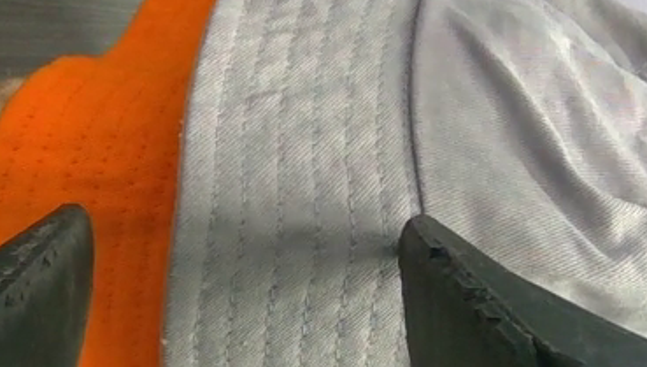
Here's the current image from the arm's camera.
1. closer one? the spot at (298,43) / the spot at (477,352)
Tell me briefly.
The spot at (477,352).
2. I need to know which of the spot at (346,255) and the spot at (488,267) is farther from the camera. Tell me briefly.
The spot at (346,255) is the more distant one.
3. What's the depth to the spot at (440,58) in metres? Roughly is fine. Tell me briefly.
0.18 m.
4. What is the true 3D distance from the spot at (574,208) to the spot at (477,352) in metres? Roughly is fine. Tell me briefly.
~0.08 m
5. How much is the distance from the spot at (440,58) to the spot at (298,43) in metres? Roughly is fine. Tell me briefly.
0.03 m or so.
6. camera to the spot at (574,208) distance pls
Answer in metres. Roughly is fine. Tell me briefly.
Estimated at 0.17 m.
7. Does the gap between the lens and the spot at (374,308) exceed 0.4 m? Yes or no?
No.
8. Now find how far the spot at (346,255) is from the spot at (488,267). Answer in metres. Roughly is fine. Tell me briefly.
About 0.05 m apart.
